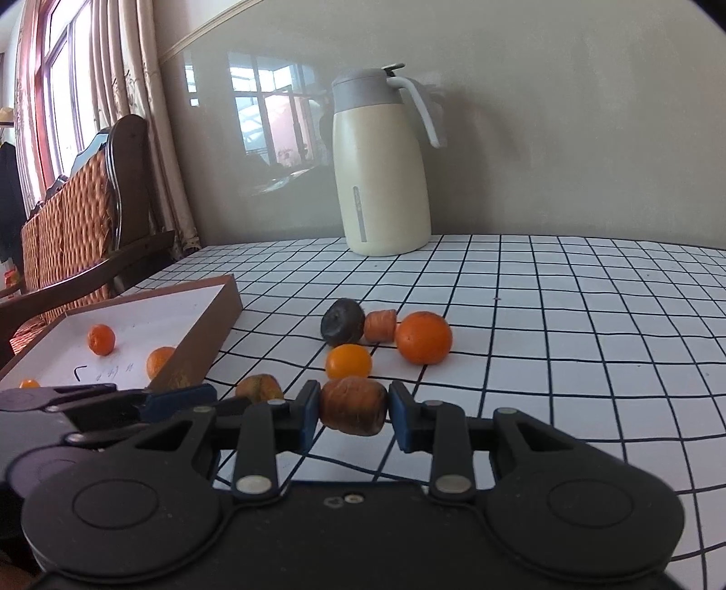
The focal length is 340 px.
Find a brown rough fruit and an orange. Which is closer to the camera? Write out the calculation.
Brown rough fruit: at (354, 404), depth ≈ 12.1 cm
Orange: at (424, 339), depth ≈ 23.9 cm
Depths: 12.1 < 23.9
Closer to the camera: brown rough fruit
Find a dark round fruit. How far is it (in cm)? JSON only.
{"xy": [341, 324], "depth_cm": 27.7}
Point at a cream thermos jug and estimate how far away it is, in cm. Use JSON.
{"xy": [376, 152], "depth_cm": 42.0}
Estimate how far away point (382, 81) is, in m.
0.383
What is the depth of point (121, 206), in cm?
64.3
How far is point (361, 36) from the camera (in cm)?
45.0
